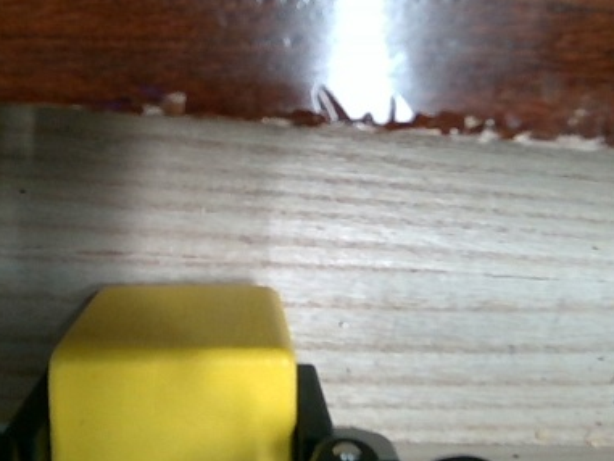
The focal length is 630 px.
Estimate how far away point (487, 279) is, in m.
0.186
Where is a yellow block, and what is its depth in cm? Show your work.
Pixel: (171, 377)
Opposite edges: (52, 419), (294, 419)
Size in the image = 294 - 52 = 242 px
Real size ≈ 5.0 cm
Depth = focal length · real size / size in the image = 630 · 5.0 / 242 = 13.0 cm
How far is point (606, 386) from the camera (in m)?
0.195
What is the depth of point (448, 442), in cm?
19.1
